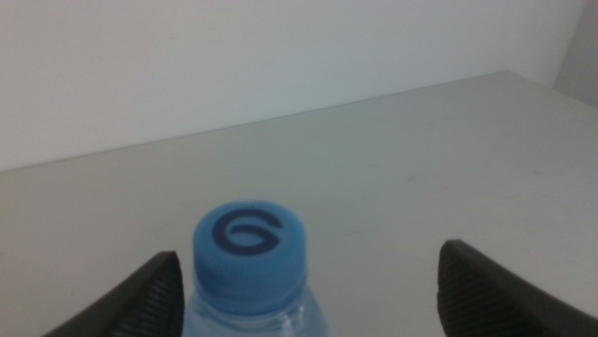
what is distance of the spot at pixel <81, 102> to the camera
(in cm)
approx. 41.7 cm
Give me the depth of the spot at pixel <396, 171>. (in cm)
approx. 44.4 cm
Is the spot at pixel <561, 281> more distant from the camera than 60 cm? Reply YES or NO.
NO
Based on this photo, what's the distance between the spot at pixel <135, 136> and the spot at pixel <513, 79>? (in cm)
approx. 59.7 cm
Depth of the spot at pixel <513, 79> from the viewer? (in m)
approx. 0.707 m
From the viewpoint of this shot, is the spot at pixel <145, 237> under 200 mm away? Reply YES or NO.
NO
